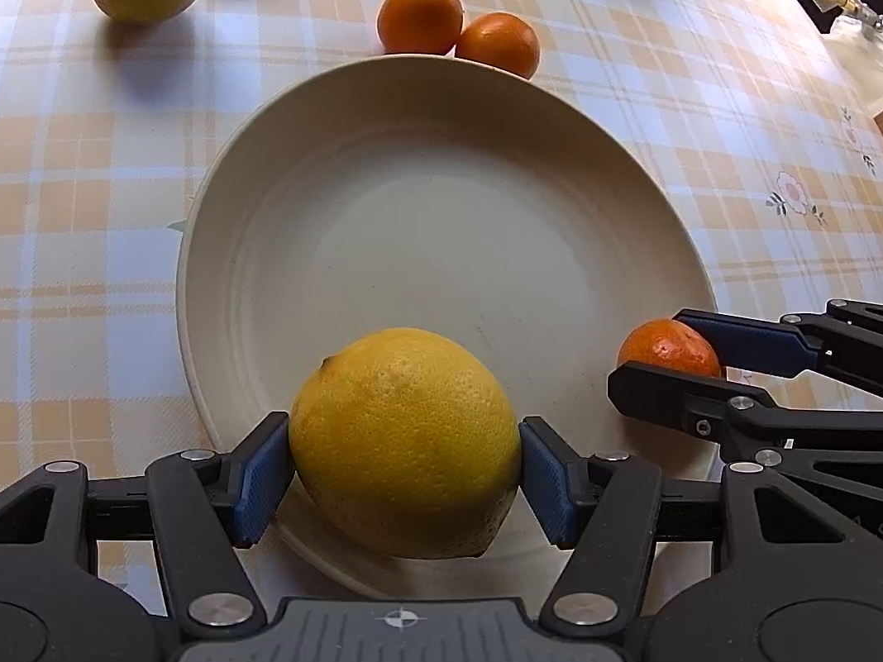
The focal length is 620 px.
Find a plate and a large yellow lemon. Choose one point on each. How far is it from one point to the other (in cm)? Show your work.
Plate: at (446, 186), depth ~ 23.3 cm
Large yellow lemon: at (406, 442), depth ~ 12.1 cm
Gap across the image ~ 7.0 cm
Depth gap = 23.3 - 12.1 = 11.2 cm
Straight-line distance = sqrt(gap across the image**2 + depth gap**2) = sqrt(7.0**2 + 11.2**2) = 13.2 cm
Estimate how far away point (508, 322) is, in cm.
21.7
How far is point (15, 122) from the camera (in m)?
0.185
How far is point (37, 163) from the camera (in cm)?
18.3
